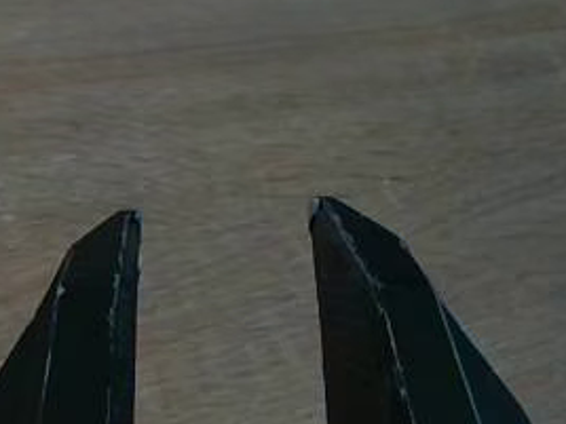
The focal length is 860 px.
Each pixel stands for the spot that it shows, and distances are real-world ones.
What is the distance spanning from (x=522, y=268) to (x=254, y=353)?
8.1 cm

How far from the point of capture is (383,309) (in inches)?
3.47

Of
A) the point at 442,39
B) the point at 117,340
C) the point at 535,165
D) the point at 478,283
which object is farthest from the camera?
the point at 442,39

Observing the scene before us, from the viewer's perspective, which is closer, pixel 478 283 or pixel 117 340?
pixel 117 340

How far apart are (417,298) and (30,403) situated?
3.9cm

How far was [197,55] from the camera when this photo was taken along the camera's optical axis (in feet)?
0.957

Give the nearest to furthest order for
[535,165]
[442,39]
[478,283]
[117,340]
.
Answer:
[117,340], [478,283], [535,165], [442,39]

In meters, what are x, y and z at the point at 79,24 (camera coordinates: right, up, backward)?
(-0.072, 0.067, -0.294)

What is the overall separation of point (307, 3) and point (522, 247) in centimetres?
13.9

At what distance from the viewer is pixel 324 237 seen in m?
0.106

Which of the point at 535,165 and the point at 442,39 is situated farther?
the point at 442,39

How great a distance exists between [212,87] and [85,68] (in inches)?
1.67

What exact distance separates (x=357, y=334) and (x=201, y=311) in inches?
4.58

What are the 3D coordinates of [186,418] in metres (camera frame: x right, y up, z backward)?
(-0.020, -0.043, -0.182)

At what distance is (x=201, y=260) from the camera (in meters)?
0.218

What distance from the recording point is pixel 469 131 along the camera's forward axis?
0.933 ft

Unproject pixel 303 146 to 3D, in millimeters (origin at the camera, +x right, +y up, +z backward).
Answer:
(6, 20, -263)

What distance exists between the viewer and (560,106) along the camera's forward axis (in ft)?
1.002

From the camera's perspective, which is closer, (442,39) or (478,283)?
(478,283)

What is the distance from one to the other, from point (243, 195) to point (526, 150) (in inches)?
3.81

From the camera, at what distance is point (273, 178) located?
24.9cm

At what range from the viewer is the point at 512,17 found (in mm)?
352

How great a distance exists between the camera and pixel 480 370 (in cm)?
8.4
